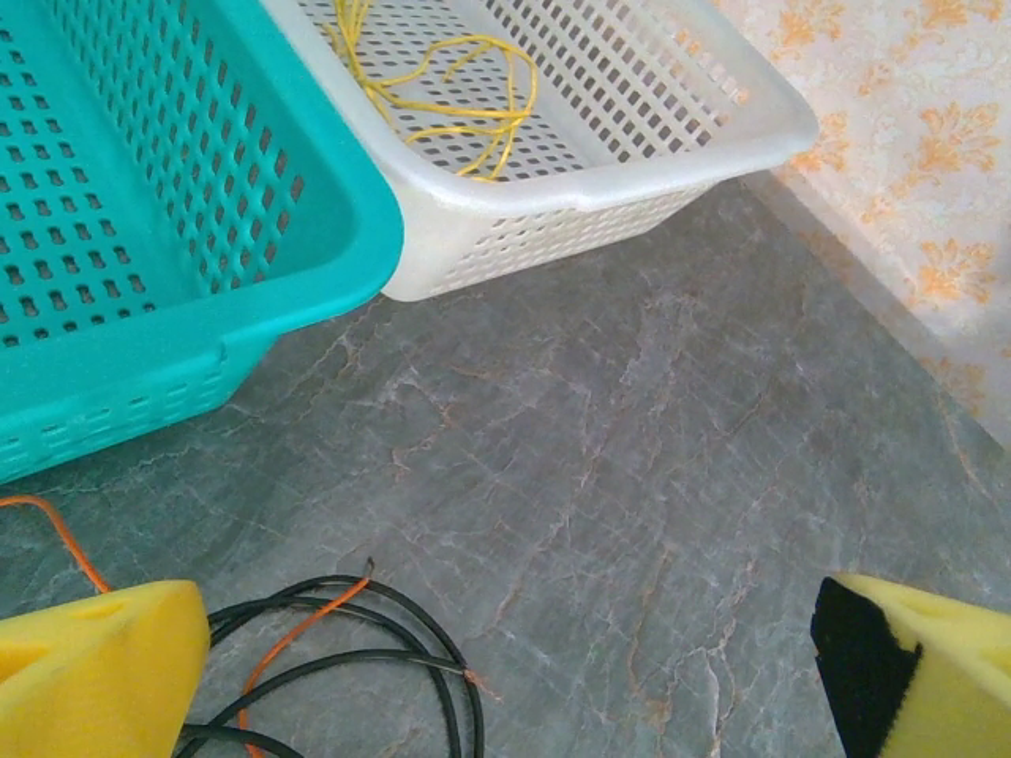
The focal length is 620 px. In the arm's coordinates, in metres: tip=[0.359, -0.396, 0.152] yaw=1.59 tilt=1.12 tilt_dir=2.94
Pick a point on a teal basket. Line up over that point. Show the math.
Teal basket: at (195, 209)
Where the gripper would land: (338, 721)
Gap right in the image: about -0.086 m
Gap up in the image: about 0.161 m
Image right, in the arm's axes = (cos(yaw), sin(yaw)) = (cos(1.59), sin(1.59)) = (-0.019, 1.000)
Image up, in the arm's axes = (-sin(yaw), cos(yaw)) = (-1.000, -0.019)
Move = gap right * image right + gap up * image up = -0.086 * (-0.019, 1.000) + 0.161 * (-1.000, -0.019) = (-0.159, -0.089) m
Goal = tip + move = (0.359, -0.396) + (-0.159, -0.089) = (0.200, -0.485) m
Distance to move = sqrt((-0.159)^2 + (-0.089)^2) = 0.182 m
Lined up before moving (within 0.02 m)? 0.182 >= 0.02, so no
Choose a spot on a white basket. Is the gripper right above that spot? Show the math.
White basket: at (661, 106)
Where the gripper would land: (338, 721)
Gap right in the image: about 0.130 m
Gap up in the image: about 0.324 m
Image right, in the arm's axes = (cos(yaw), sin(yaw)) = (cos(1.59), sin(1.59)) = (-0.019, 1.000)
Image up, in the arm's axes = (-sin(yaw), cos(yaw)) = (-1.000, -0.019)
Move = gap right * image right + gap up * image up = 0.130 * (-0.019, 1.000) + 0.324 * (-1.000, -0.019) = (-0.326, 0.124) m
Goal = tip + move = (0.359, -0.396) + (-0.326, 0.124) = (0.033, -0.272) m
Distance to move = sqrt((-0.326)^2 + 0.124^2) = 0.349 m
Lined up (within 0.02 m)? 0.349 >= 0.02, so no
